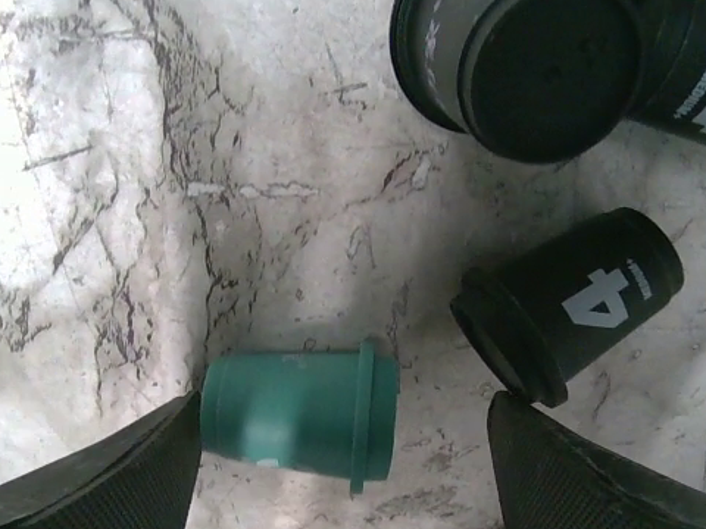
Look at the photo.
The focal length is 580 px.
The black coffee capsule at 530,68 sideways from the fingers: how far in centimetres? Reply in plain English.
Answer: About 2.9 cm to the right, I think.
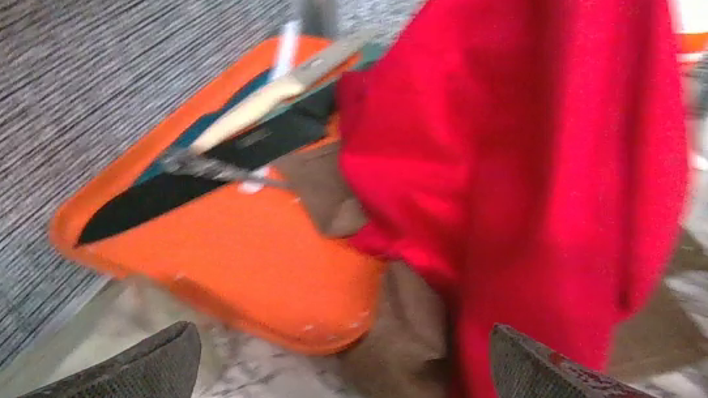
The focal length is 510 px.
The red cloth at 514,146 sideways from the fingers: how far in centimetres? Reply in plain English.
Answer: About 8.0 cm to the right, I think.
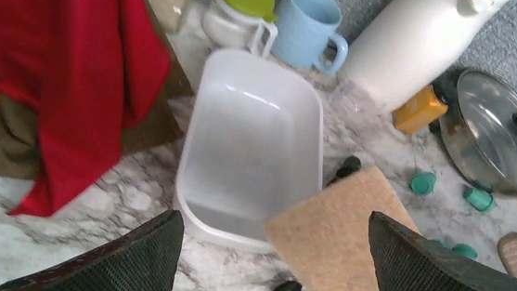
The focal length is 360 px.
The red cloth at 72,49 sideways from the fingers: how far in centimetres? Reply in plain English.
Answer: About 15.6 cm to the left, I think.
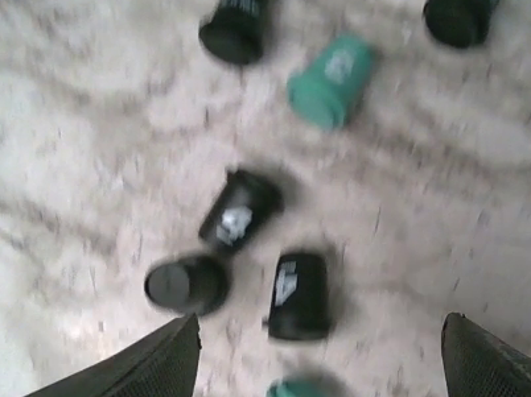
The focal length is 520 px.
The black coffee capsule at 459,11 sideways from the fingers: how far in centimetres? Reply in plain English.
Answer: About 7.0 cm to the right, I think.
